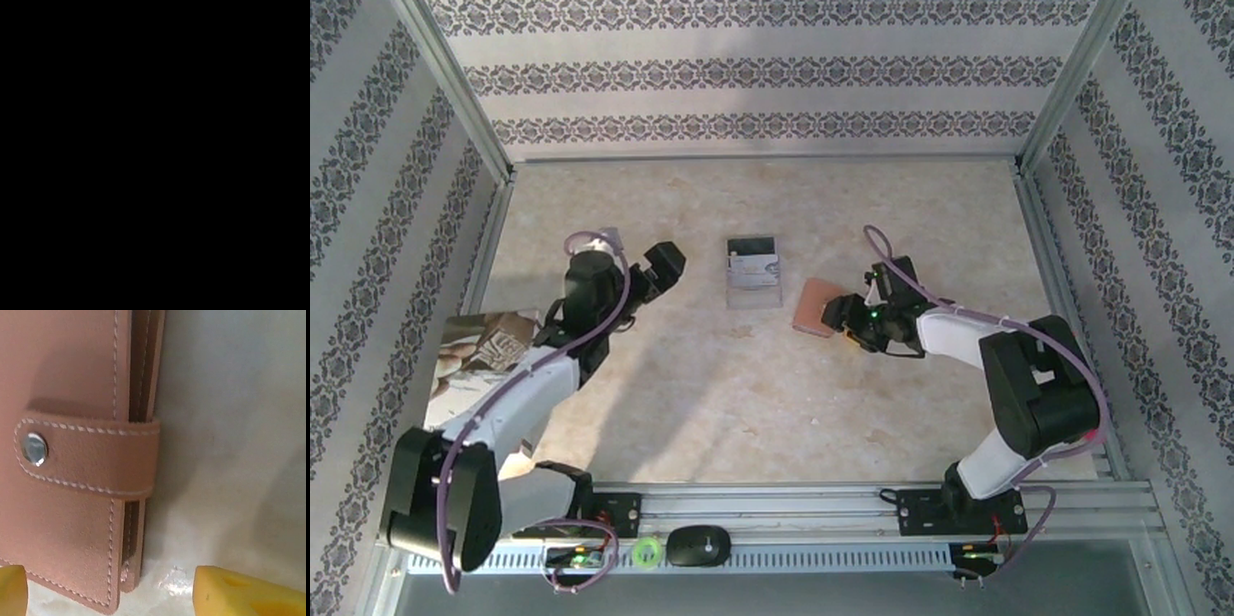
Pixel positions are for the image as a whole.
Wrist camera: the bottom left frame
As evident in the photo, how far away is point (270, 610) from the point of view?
0.250ft

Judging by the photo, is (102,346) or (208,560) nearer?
(102,346)

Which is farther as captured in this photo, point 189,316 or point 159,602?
point 159,602

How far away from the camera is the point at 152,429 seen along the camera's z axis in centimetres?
8.6

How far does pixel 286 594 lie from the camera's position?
0.253ft

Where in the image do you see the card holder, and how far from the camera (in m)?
(55, 381), 0.088 m

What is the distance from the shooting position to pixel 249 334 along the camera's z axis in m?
0.084

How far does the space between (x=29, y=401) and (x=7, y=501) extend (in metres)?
0.041

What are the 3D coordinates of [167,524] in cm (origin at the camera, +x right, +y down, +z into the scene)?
(0.4, 2.0, 10.7)

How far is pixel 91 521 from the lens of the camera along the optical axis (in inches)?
3.75

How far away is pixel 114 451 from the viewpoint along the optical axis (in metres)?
0.085

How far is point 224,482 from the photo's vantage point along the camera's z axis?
94 millimetres

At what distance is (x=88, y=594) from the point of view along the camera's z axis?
0.104 metres

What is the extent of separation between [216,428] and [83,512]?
45mm

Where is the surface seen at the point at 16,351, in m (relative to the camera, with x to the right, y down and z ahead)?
(-0.041, -0.034, 0.092)

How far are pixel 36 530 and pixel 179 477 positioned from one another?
5.1 cm

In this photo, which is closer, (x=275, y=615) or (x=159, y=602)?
(x=275, y=615)
